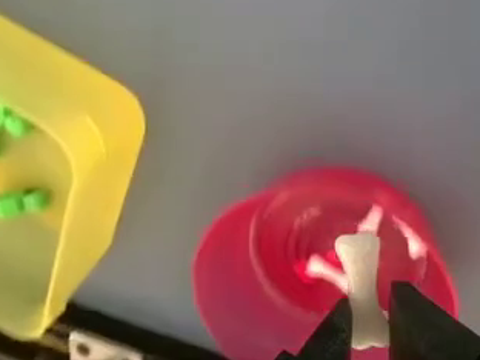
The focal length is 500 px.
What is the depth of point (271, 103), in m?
0.226
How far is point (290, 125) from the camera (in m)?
0.229
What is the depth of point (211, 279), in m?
0.236
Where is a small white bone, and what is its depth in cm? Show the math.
Position in the image: (357, 246)
Edge pixels: (356, 234), (368, 346)
Size in the image = √((368 − 356)² + (346 − 234)²) = 113 px
True size ≈ 2.4 cm
Depth = focal length × true size / size in the image = 500 × 2.4 / 113 = 10.6 cm
